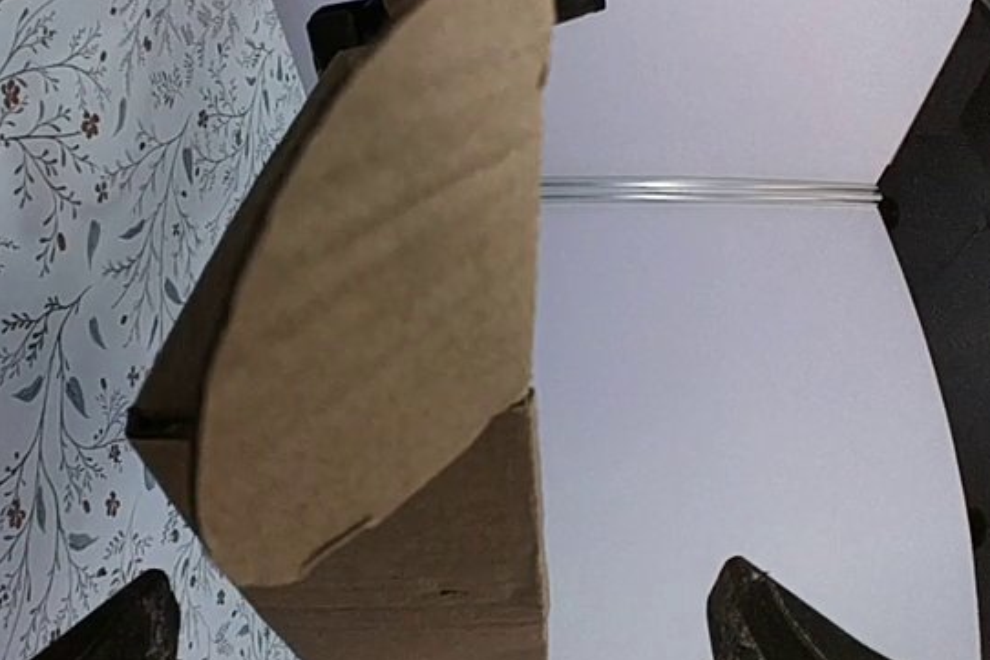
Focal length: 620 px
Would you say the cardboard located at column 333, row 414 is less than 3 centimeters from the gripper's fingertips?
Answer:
nope
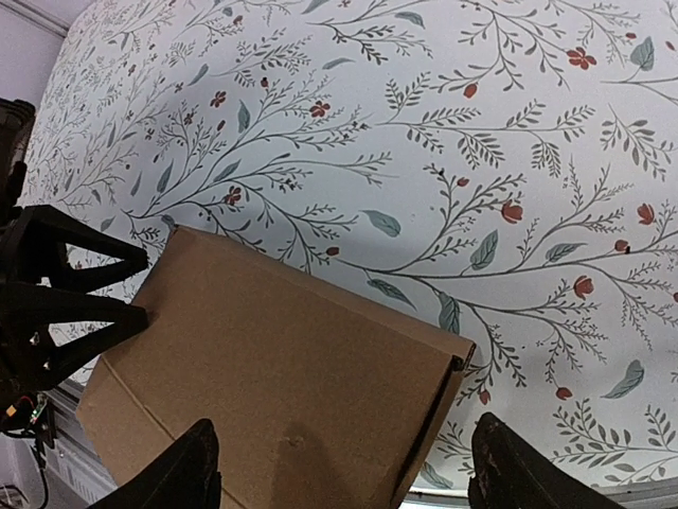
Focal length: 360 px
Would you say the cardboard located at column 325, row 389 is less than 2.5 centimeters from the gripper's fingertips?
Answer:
nope
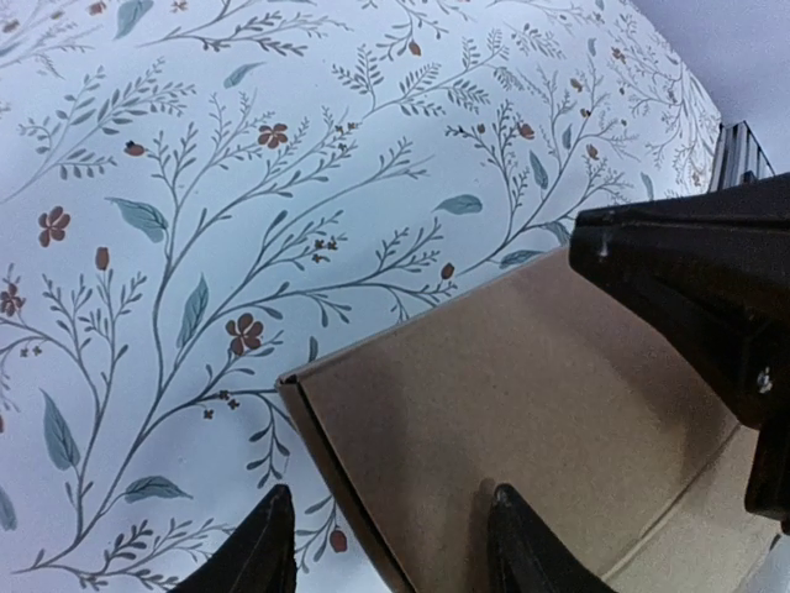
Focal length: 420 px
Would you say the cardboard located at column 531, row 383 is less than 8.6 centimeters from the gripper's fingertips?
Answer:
yep
